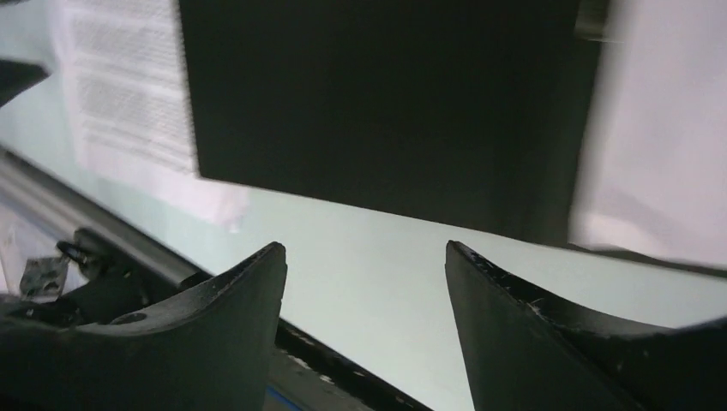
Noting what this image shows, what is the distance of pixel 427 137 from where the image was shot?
0.21 m

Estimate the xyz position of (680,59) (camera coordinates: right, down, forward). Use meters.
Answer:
(0.133, -0.063, 0.155)

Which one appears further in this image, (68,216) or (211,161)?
(68,216)

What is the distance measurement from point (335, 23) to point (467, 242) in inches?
5.99

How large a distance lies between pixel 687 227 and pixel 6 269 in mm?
810

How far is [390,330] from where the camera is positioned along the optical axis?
272mm

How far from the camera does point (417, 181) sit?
22.5cm

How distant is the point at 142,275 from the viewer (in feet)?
1.24

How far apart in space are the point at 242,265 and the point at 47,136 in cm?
43.0

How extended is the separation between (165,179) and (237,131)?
0.355 feet

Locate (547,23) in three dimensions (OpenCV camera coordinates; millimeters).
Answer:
(85, -86, 171)

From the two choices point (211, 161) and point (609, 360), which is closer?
point (609, 360)

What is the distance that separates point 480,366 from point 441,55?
0.16 meters

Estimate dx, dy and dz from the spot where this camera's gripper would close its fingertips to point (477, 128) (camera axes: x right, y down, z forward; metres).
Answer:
(0.061, -0.060, 0.050)

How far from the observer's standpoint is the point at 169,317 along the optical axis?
0.07 metres

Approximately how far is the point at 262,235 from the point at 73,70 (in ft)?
0.81

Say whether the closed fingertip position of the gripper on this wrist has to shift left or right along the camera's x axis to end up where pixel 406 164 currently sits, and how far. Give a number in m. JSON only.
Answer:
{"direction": "right", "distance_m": 0.025}

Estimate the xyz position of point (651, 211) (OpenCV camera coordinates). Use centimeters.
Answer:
(13.8, 0.2, 17.6)

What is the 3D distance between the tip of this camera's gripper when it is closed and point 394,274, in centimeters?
11.1

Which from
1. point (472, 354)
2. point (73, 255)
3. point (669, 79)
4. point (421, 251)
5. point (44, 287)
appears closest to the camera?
point (472, 354)

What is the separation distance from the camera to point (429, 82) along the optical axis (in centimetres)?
20.3

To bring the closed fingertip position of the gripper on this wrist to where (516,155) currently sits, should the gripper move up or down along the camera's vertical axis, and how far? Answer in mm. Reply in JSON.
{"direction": "up", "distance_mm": 45}

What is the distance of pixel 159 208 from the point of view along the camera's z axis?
0.35m

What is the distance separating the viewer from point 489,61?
187 mm

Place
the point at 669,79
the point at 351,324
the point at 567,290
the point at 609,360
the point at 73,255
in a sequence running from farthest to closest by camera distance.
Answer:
the point at 73,255 > the point at 351,324 > the point at 567,290 > the point at 669,79 > the point at 609,360

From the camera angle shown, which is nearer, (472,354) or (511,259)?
(472,354)

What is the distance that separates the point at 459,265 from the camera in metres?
0.13
